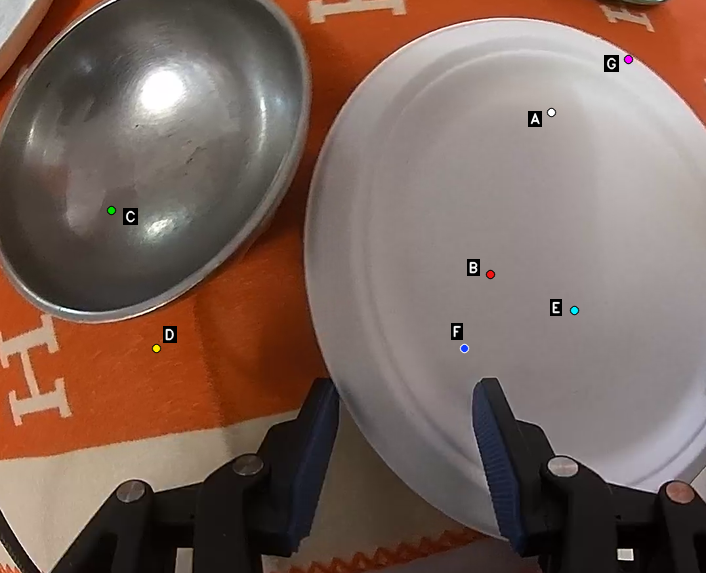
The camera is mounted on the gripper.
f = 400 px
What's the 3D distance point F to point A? ~11.0 cm.
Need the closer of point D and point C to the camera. Point C.
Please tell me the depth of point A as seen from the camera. ~15.0 cm.
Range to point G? ~14.3 cm.
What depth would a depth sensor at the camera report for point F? ~14.0 cm.
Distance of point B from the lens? ~14.4 cm.
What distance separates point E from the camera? ~14.6 cm.
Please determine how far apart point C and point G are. ~23.7 cm.
